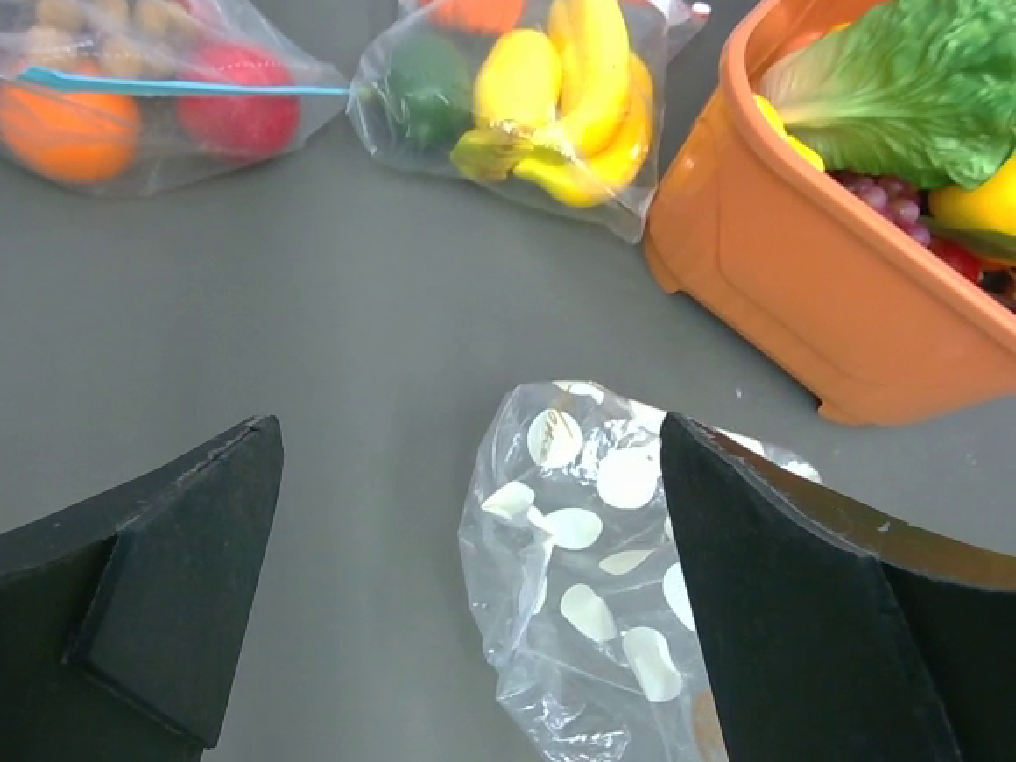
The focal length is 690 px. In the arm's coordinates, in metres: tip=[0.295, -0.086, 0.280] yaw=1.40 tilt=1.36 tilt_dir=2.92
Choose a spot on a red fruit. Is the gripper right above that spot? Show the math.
Red fruit: at (235, 127)
Where the gripper would land: (377, 591)
Error right in the image: about -0.110 m
Error up in the image: about 0.264 m
Image right, in the arm's axes = (cos(yaw), sin(yaw)) = (cos(1.40), sin(1.40)) = (0.170, 0.985)
Image up, in the arm's axes = (-sin(yaw), cos(yaw)) = (-0.985, 0.170)
Move = error right * image right + error up * image up = -0.110 * (0.170, 0.985) + 0.264 * (-0.985, 0.170) = (-0.279, -0.063) m
Goal = tip + move = (0.295, -0.086) + (-0.279, -0.063) = (0.016, -0.149) m
Distance to move = sqrt((-0.279)^2 + (-0.063)^2) = 0.286 m
Lined up (within 0.02 m)? 0.286 >= 0.02, so no
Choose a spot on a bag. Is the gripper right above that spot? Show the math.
Bag: at (515, 79)
Where the gripper would land: (377, 591)
Error right in the image: about 0.071 m
Error up in the image: about 0.337 m
Image right, in the arm's axes = (cos(yaw), sin(yaw)) = (cos(1.40), sin(1.40)) = (0.170, 0.985)
Image up, in the arm's axes = (-sin(yaw), cos(yaw)) = (-0.985, 0.170)
Move = error right * image right + error up * image up = 0.071 * (0.170, 0.985) + 0.337 * (-0.985, 0.170) = (-0.320, 0.127) m
Goal = tip + move = (0.295, -0.086) + (-0.320, 0.127) = (-0.025, 0.041) m
Distance to move = sqrt((-0.320)^2 + 0.127^2) = 0.344 m
Lined up (within 0.02 m)? 0.344 >= 0.02, so no
